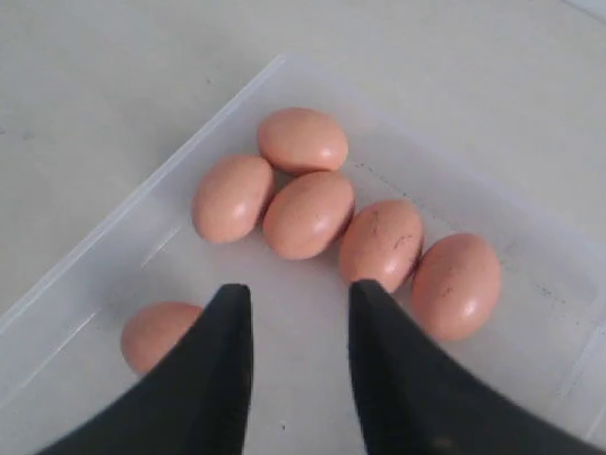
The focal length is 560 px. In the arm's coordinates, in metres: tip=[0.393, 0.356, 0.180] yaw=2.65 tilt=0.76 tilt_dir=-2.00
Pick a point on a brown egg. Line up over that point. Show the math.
Brown egg: at (456, 286)
Spot straight below the gripper: (306, 375)
Offset right in the image ≈ 0.076 m
Offset up in the image ≈ 0.041 m
Image right, in the arm's axes = (cos(yaw), sin(yaw)) = (cos(2.65), sin(2.65)) = (-0.882, 0.472)
Image up, in the arm's axes = (-sin(yaw), cos(yaw)) = (-0.472, -0.882)
Move = offset right × image right + offset up × image up = 0.076 × (-0.882, 0.472) + 0.041 × (-0.472, -0.882) = (-0.086, 0.000) m
Target = tip + move = (0.393, 0.356) + (-0.086, 0.000) = (0.307, 0.356) m
Distance to move = √((-0.086)² + 0.000²) = 0.086 m
Lined up before moving (within 0.02 m)? 0.086 ≥ 0.02, so no
